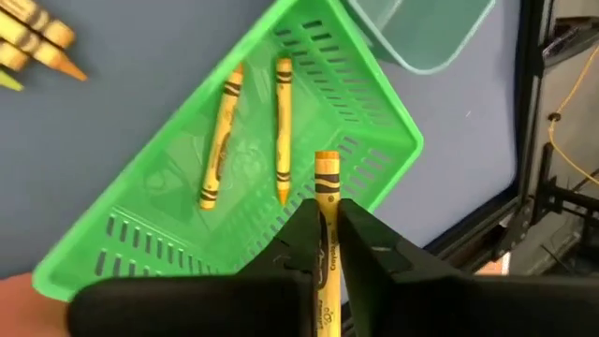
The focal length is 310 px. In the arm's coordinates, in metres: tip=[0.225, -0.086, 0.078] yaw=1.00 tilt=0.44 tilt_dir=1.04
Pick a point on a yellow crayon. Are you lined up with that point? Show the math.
Yellow crayon: at (209, 195)
Spot straight below the gripper: (255, 153)
Error right in the picture ≈ -0.030 m
Error up in the picture ≈ -0.018 m
Picture right, in the arm's axes = (cos(yaw), sin(yaw)) = (cos(1.00), sin(1.00)) = (0.540, 0.841)
Picture up, in the arm's axes = (-sin(yaw), cos(yaw)) = (-0.841, 0.540)
Move = error right × picture right + error up × picture up = -0.030 × (0.540, 0.841) + (-0.018) × (-0.841, 0.540) = (-0.001, -0.035) m
Target = tip + move = (0.225, -0.086) + (-0.001, -0.035) = (0.224, -0.121) m
Length of the move = √((-0.001)² + (-0.035)²) = 0.035 m
Lined up (within 0.02 m)? 0.035 ≥ 0.02, so no
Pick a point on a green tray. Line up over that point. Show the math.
Green tray: at (142, 234)
Spot straight below the gripper: (255, 153)
Error right in the picture ≈ -0.066 m
Error up in the picture ≈ -0.034 m
Picture right, in the arm's axes = (cos(yaw), sin(yaw)) = (cos(1.00), sin(1.00)) = (0.540, 0.841)
Picture up, in the arm's axes = (-sin(yaw), cos(yaw)) = (-0.841, 0.540)
Move = error right × picture right + error up × picture up = -0.066 × (0.540, 0.841) + (-0.034) × (-0.841, 0.540) = (-0.007, -0.074) m
Target = tip + move = (0.225, -0.086) + (-0.007, -0.074) = (0.218, -0.160) m
Length of the move = √((-0.007)² + (-0.074)²) = 0.074 m
Lined up already (within 0.02 m)? 0.074 ≥ 0.02, so no
